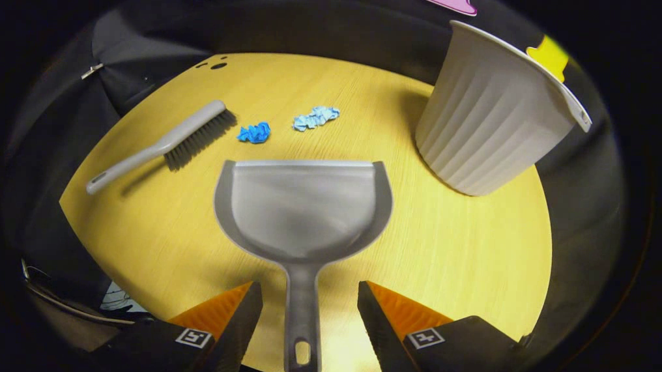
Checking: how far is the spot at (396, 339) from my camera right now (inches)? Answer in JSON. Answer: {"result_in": 2.7}
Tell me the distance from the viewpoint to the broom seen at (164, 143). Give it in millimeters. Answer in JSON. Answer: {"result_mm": 211}
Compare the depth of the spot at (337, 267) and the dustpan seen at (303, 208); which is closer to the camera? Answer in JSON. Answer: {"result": "spot at (337, 267)"}
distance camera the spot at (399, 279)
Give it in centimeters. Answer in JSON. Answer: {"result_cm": 20.4}
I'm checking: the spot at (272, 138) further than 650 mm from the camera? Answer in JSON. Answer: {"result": false}
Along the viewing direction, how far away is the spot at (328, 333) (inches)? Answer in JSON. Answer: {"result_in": 6.5}
